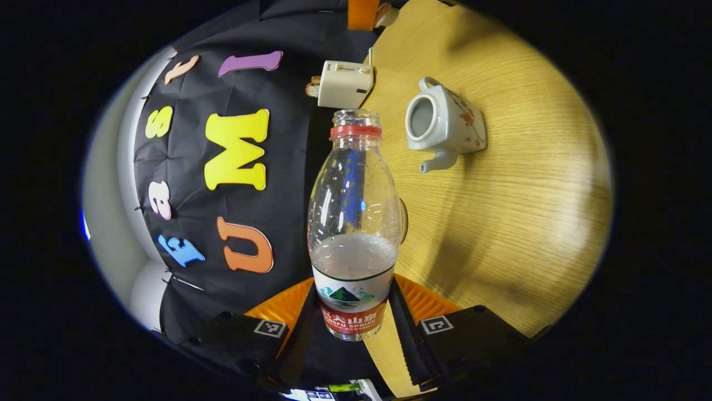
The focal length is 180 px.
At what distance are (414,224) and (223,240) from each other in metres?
0.78

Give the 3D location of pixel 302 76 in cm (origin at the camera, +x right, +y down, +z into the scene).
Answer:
(-21.9, -61.3, 53.5)

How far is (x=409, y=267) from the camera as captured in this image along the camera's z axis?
27.3 centimetres

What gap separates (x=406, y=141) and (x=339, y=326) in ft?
1.05

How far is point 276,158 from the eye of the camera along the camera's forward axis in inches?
22.96

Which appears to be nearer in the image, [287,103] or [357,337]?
[357,337]

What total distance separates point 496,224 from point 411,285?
0.10m

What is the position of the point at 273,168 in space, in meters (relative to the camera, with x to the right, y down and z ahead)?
(-0.298, -0.150, 0.589)

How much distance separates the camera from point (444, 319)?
0.203 feet

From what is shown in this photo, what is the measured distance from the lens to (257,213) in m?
0.62

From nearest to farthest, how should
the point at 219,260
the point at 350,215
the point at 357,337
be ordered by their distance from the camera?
1. the point at 350,215
2. the point at 357,337
3. the point at 219,260

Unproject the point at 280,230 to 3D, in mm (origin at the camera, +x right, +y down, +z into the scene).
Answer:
(-294, 113, 648)

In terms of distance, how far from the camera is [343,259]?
9.2cm

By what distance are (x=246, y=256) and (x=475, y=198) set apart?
831 mm

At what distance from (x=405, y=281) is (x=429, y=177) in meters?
0.17

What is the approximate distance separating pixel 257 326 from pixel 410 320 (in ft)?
0.26

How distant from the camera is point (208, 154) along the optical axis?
52.1 centimetres

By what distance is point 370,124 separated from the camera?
0.295ft

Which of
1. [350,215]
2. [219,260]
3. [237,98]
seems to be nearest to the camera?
[350,215]

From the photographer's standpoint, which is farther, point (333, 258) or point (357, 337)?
point (357, 337)

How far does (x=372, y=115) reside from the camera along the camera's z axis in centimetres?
9.0

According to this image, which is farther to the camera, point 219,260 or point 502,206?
point 219,260

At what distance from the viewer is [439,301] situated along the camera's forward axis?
8.7 cm
